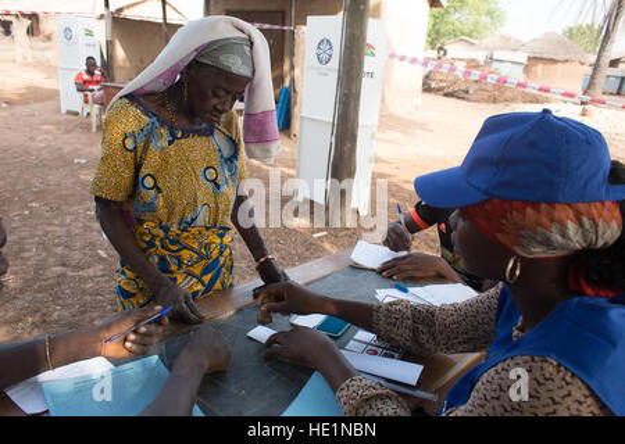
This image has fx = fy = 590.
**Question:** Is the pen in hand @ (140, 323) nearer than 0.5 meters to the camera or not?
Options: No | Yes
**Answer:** No

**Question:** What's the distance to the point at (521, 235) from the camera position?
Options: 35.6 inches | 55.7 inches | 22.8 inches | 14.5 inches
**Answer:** 35.6 inches

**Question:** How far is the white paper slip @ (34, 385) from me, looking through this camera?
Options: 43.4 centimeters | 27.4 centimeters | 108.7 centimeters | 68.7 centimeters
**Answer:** 108.7 centimeters

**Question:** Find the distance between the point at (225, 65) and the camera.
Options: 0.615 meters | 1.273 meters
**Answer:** 1.273 meters

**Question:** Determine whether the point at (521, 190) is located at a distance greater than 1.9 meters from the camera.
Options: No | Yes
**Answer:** No

